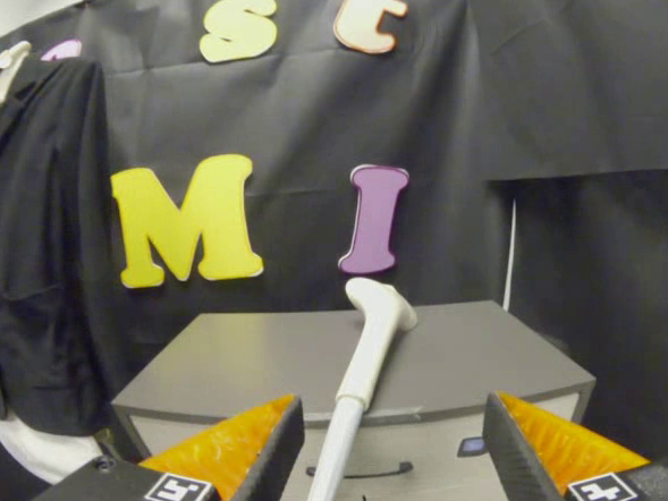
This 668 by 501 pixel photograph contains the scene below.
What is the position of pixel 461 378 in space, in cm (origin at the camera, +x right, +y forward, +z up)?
(12.5, 33.6, -15.1)

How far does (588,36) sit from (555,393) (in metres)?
0.573

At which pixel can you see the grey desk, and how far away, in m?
(458, 355), 0.387 m

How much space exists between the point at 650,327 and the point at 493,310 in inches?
10.11

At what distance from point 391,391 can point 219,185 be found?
660 millimetres

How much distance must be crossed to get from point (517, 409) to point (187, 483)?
118 millimetres

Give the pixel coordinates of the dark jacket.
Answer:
[22,241]

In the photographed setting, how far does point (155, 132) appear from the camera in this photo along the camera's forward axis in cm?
77.2

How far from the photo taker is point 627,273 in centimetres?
42.4

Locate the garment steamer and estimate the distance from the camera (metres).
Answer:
[370,344], 0.363 metres

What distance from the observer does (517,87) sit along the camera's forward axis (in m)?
0.591

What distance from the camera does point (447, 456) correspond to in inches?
11.93

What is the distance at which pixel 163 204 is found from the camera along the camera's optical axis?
2.624 ft

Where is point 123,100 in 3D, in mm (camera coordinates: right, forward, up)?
(-574, 751, 440)

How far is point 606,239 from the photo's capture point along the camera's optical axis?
18.64 inches

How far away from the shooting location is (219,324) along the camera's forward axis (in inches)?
21.88

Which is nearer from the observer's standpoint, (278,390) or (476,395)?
(476,395)

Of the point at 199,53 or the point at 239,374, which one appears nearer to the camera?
the point at 239,374

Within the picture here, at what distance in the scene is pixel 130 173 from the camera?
780 millimetres

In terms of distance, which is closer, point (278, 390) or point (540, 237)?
point (278, 390)
